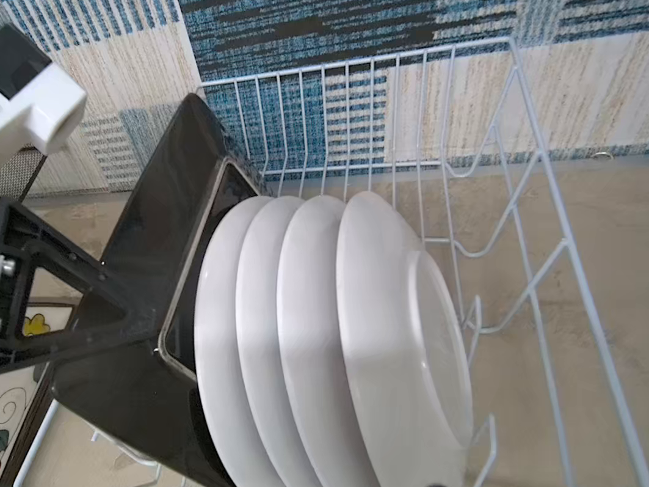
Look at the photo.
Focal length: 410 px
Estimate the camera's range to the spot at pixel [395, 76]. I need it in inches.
19.7 inches

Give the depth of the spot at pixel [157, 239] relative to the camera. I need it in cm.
21.4 centimeters

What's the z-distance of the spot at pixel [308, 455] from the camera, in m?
0.202 meters

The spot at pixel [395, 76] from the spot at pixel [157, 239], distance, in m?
0.367 meters

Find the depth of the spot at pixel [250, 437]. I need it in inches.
8.1 inches

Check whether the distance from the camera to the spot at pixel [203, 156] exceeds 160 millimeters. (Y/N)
Y

